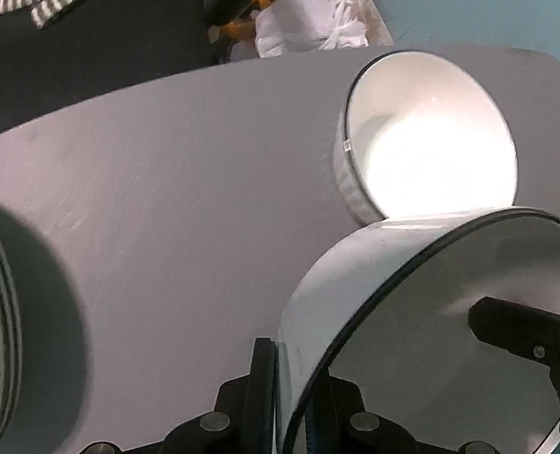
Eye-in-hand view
which of the point at pixel (62, 41) and the point at pixel (428, 151) does the camera see from farther away
Use a full sentence. Comparing the point at pixel (62, 41) with the point at pixel (428, 151), the object at greater depth is the point at pixel (62, 41).
In this image, is the grey table at pixel (178, 181) over 10cm away from the camera? (yes/no) Yes.
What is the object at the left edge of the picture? It is a rounded, light-coloured object with ridged edges, only partly in view.
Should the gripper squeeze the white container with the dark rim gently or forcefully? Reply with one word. Gently
How far is the point at (297, 117) away from the point at pixel (428, 151)? Use a full sentence. The point at (297, 117) and the point at pixel (428, 151) are 8cm apart.
From the point at pixel (62, 41), how far is the grey table at pixel (178, 181)? Use a full sentence. distance from the point at pixel (62, 41) to the grey table at pixel (178, 181) is roughly 38cm
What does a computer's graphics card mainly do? Renders images for display
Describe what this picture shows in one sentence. A black gripper is at a white, dark-rimmed container on a grey table, with a smaller white cup-like container just behind it.
